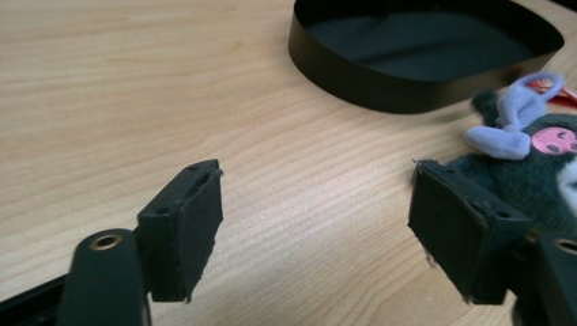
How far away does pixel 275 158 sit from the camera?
6.68 inches

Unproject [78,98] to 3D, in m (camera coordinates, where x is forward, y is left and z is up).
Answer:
(0.173, 0.124, 0.038)

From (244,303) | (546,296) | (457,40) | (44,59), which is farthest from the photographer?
(457,40)

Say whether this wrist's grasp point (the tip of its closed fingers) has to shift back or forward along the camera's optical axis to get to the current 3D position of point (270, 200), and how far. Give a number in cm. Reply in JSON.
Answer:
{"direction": "forward", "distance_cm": 3.8}

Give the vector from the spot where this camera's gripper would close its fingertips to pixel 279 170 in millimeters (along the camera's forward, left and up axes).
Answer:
(52, 15, 2)

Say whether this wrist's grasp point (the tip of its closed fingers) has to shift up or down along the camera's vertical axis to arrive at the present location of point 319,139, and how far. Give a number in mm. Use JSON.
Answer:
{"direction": "up", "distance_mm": 21}

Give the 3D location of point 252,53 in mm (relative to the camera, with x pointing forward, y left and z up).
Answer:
(235, 28, 87)

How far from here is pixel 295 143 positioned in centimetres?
18.0

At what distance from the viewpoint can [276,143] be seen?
0.177 m

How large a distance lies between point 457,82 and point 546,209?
10.8 cm

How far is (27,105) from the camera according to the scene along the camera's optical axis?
0.536 ft

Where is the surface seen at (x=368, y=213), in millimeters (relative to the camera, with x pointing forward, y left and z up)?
(155, -43, -27)

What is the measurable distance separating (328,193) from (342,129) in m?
0.054

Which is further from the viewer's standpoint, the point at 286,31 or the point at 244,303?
the point at 286,31

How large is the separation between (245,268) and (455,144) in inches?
6.53

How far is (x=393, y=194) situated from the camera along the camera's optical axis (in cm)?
16.6

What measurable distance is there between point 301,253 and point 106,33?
0.706 feet

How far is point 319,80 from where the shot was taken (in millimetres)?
218

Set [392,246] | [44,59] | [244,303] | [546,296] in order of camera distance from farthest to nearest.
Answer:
[44,59], [392,246], [244,303], [546,296]

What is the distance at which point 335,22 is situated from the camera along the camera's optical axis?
287 mm

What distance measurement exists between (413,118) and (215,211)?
0.568 ft

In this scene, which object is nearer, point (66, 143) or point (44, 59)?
point (66, 143)

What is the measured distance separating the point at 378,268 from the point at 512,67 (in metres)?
0.220

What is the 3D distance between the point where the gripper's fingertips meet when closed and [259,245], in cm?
4.5

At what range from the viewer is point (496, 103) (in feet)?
0.601

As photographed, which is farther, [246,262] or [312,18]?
[312,18]

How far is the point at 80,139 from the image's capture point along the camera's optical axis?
155mm
